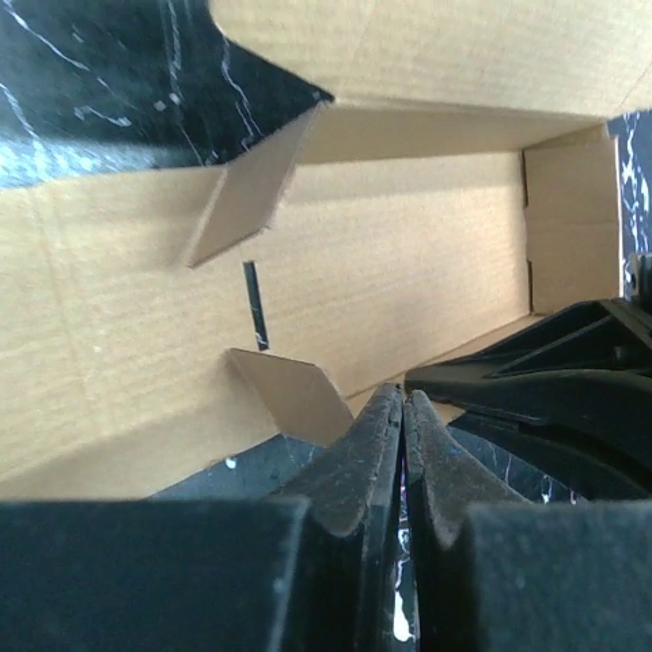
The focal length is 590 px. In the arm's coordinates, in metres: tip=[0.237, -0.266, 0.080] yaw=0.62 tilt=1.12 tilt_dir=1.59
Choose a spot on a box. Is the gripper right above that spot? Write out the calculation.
Box: pixel (410, 218)
Where the gripper would land: (310, 388)
Offset right in the image ≈ 0.079 m
Offset up in the image ≈ 0.062 m
Image right, in the arm's axes = (cos(yaw), sin(yaw)) = (cos(0.62), sin(0.62)) = (0.814, 0.581)
Image up, in the arm's axes = (-sin(yaw), cos(yaw)) = (-0.581, 0.814)
Move = offset right · image right + offset up · image up = 0.079 · (0.814, 0.581) + 0.062 · (-0.581, 0.814) = (0.028, 0.096) m
New position = tip + move = (0.237, -0.266) + (0.028, 0.096) = (0.265, -0.170) m
Distance to move = √(0.028² + 0.096²) = 0.100 m
Lined up (within 0.02 m)? 0.100 ≥ 0.02, so no
